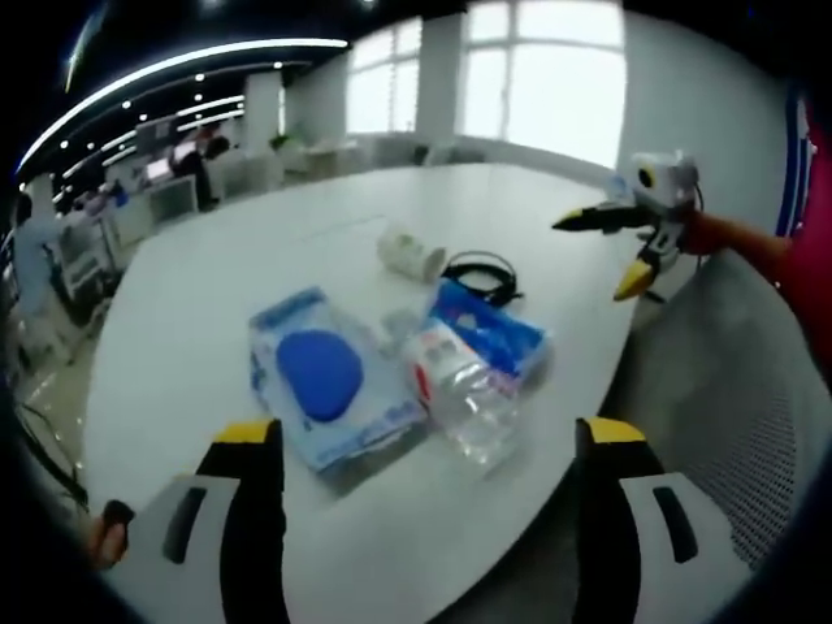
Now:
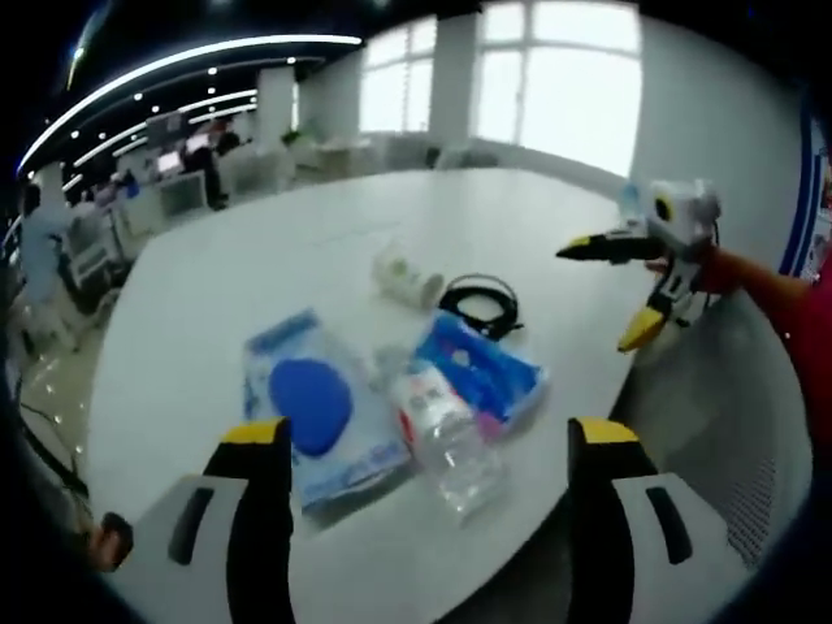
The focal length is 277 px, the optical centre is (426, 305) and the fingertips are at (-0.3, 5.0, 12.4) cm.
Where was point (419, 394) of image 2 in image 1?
[434, 347]
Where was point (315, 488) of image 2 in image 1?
[330, 451]
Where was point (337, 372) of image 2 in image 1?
[345, 341]
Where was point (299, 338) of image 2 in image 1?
[305, 312]
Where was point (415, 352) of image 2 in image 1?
[423, 316]
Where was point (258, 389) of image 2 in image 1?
[264, 362]
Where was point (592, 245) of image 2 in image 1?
[584, 216]
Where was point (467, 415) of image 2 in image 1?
[481, 366]
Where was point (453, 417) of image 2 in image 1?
[469, 367]
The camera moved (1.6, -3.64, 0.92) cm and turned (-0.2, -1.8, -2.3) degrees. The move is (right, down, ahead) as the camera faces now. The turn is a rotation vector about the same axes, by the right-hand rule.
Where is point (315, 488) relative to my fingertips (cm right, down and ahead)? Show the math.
In image 1: (330, 451)
Lens distortion: too large to triangulate
Estimated depth ≈ 16.2 cm
Right of the camera ≈ -8.4 cm
Down from the camera ≈ 13.8 cm
From the fingertips = (right, down, depth) - fingertips = (-8.4, 13.8, 16.2) - (-0.3, 5.0, 12.4) = (-8.1, 8.8, 3.8) cm
Would closing now pinch that exact spot? no
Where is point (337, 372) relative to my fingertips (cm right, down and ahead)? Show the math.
In image 1: (345, 341)
Lens distortion: too large to triangulate
Estimated depth ≈ 26.4 cm
Right of the camera ≈ -9.1 cm
Down from the camera ≈ 6.8 cm
From the fingertips = (right, down, depth) - fingertips = (-9.1, 6.8, 26.4) - (-0.3, 5.0, 12.4) = (-8.8, 1.8, 14.0) cm
Would closing now pinch that exact spot? no
